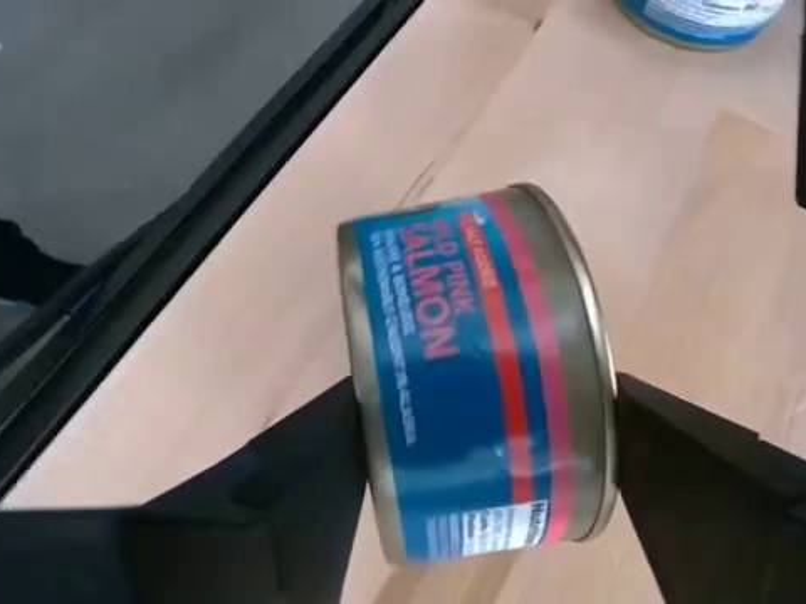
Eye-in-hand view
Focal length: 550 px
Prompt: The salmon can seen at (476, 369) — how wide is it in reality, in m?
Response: 0.043 m.

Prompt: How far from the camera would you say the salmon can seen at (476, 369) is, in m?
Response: 0.090 m.

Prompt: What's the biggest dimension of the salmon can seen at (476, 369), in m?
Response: 0.067 m.

